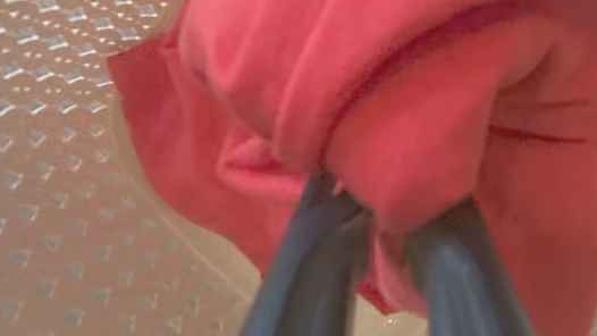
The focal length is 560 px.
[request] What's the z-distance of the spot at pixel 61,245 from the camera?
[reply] ~21.9 cm
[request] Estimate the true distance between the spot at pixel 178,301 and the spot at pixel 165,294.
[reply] ~0.6 cm
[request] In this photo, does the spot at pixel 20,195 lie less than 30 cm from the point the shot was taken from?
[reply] Yes
